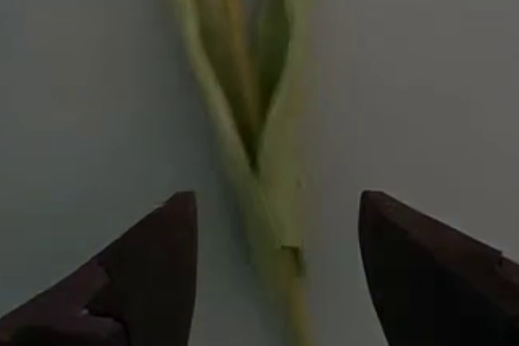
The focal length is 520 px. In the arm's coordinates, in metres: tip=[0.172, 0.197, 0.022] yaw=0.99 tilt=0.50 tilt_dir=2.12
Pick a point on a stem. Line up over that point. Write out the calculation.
Stem: pixel (249, 117)
Where the gripper would land: (235, 202)
Error right in the picture ≈ 0.004 m
Error up in the picture ≈ 0.025 m
Picture right, in the arm's axes = (cos(yaw), sin(yaw)) = (cos(0.99), sin(0.99)) = (0.549, 0.836)
Picture up, in the arm's axes = (-sin(yaw), cos(yaw)) = (-0.836, 0.549)
Move = error right × picture right + error up × picture up = 0.004 × (0.549, 0.836) + 0.025 × (-0.836, 0.549) = (-0.019, 0.017) m
Goal = tip + move = (0.172, 0.197) + (-0.019, 0.017) = (0.153, 0.214) m
Length of the move = √((-0.019)² + 0.017²) = 0.025 m
Lined up already (within 0.02 m)? 0.025 ≥ 0.02, so no
